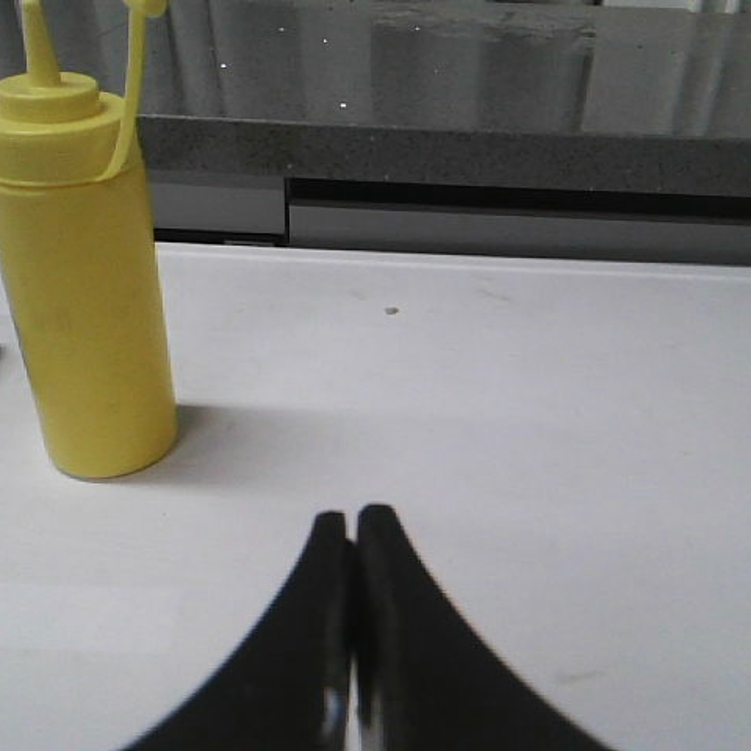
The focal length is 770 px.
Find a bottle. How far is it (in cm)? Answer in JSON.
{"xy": [61, 172], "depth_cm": 28.0}
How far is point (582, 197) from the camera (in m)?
0.574
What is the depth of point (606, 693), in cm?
27.2
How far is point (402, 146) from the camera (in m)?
0.531
